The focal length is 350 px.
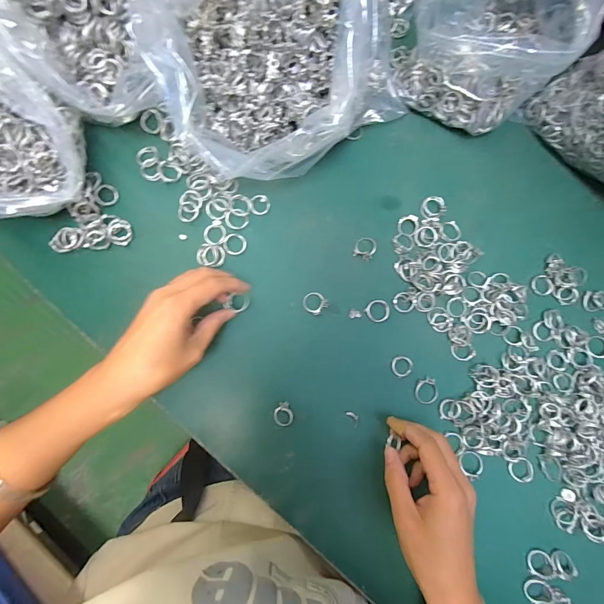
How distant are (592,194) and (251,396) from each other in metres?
0.439

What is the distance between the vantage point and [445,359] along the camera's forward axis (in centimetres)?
35.3

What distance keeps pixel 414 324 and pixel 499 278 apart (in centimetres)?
10.3

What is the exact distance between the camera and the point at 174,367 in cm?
26.4

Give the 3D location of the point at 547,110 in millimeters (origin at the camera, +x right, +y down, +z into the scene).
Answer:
(267, -208, 376)

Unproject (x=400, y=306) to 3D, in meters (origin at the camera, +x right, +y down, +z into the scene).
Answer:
(0.101, 0.005, 0.355)

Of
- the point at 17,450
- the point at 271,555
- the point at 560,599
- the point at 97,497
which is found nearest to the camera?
the point at 17,450

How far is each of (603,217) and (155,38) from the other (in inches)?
19.05

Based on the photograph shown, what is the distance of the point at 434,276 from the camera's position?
14.07 inches

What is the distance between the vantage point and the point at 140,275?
1.163 feet

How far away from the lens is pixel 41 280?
339mm

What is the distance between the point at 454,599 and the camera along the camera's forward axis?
0.243m

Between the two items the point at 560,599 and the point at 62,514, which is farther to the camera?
the point at 62,514

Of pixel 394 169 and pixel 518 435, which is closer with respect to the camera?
pixel 518 435

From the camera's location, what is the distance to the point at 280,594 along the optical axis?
0.219 m

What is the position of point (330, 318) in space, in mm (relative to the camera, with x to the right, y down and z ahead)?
(29, 17, 351)

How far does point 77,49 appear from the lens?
314 mm

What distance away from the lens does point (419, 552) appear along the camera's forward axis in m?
0.256

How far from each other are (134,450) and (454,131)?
1.142 metres

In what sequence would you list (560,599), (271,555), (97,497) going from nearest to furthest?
(271,555) → (560,599) → (97,497)

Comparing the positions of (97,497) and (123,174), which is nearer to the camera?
(123,174)

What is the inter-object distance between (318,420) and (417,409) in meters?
0.098

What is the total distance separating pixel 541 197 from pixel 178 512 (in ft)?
1.773
